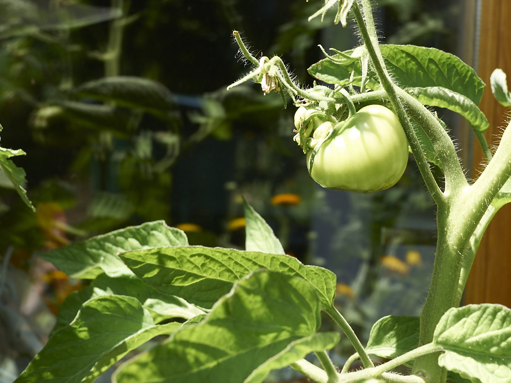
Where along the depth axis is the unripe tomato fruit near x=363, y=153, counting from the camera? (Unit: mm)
It's 333 millimetres away.
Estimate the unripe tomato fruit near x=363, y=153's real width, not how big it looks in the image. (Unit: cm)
Approximately 4.0 centimetres.
